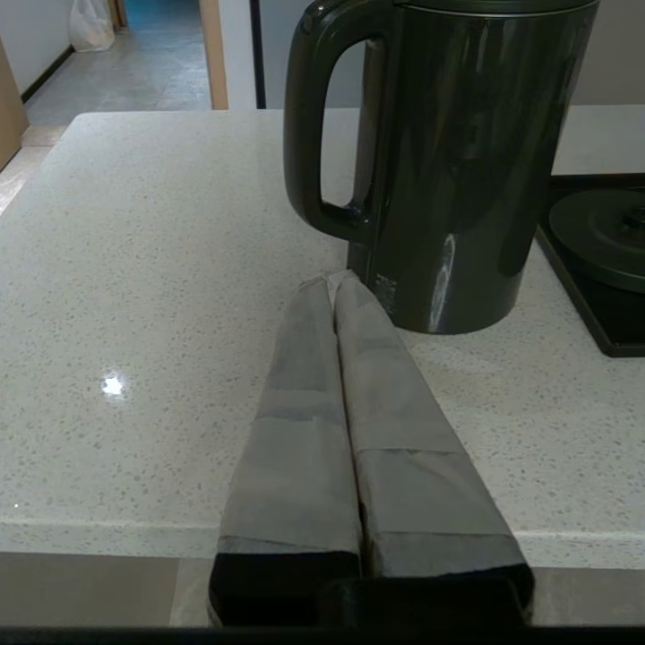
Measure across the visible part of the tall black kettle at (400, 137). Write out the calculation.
Physical span ≈ 17.6 cm
Edge pixels: (285, 107), (549, 177)
Apparent span = √((549 - 285)² + (177 - 107)²) = 273 px
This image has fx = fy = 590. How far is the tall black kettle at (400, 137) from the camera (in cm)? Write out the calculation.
Depth = focal length × physical span / apparent span = 590 × 17.6 / 273 = 38.0 cm
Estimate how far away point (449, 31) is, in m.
0.32
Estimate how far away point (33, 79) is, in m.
3.62
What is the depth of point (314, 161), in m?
0.37
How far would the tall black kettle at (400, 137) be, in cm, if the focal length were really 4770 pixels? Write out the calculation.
Depth = focal length × physical span / apparent span = 4770 × 17.6 / 273 = 307.5 cm
